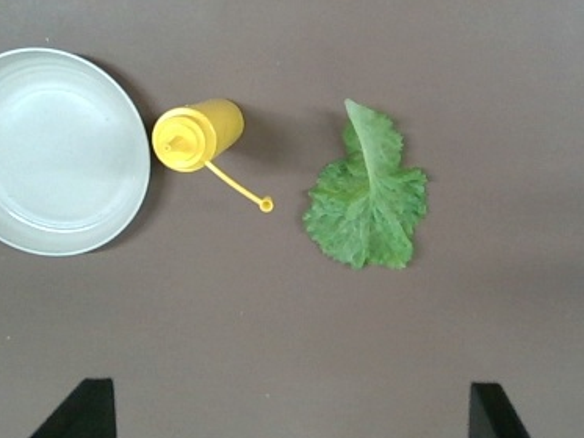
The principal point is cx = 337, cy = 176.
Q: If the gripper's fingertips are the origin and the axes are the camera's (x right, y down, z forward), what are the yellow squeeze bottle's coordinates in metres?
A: (-0.088, -0.089, 0.266)
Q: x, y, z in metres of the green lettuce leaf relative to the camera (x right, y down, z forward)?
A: (0.030, 0.021, 0.572)
